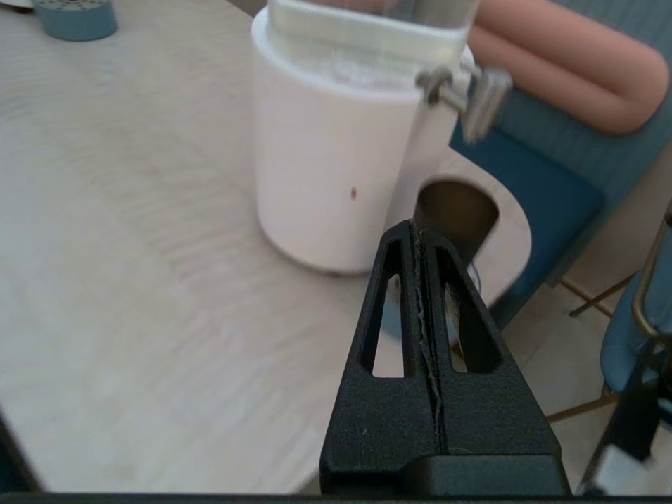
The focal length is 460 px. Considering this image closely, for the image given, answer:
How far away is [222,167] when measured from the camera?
659 mm

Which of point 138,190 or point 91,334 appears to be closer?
point 91,334

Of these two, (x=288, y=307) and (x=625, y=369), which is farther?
(x=625, y=369)

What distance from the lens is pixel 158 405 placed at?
1.403 ft

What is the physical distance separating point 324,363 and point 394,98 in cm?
26.6

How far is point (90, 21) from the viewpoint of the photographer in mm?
827

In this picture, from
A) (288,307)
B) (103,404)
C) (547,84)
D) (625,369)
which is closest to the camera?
(103,404)

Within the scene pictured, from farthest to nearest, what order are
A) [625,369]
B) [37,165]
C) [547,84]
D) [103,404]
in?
1. [547,84]
2. [625,369]
3. [37,165]
4. [103,404]

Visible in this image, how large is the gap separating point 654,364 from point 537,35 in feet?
2.92

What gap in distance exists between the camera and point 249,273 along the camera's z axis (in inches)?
21.23

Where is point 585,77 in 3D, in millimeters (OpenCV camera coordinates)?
(624, -436, 1102)

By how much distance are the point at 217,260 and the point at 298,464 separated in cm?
25.2

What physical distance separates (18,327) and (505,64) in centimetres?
122.5

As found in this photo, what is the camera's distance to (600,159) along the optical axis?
1.21 m

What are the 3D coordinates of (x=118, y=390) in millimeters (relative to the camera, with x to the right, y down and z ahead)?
(-199, 127, 433)

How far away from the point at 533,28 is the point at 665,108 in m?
0.38

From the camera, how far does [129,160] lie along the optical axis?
2.127 feet

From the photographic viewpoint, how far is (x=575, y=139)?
1.23 m

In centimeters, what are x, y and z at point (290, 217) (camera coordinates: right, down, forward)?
(-4.7, -3.7, 49.4)

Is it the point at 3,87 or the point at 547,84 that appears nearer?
the point at 3,87

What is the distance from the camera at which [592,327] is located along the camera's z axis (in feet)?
4.80

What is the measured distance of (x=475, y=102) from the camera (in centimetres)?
36.5

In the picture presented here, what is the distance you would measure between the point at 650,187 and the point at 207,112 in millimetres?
1141
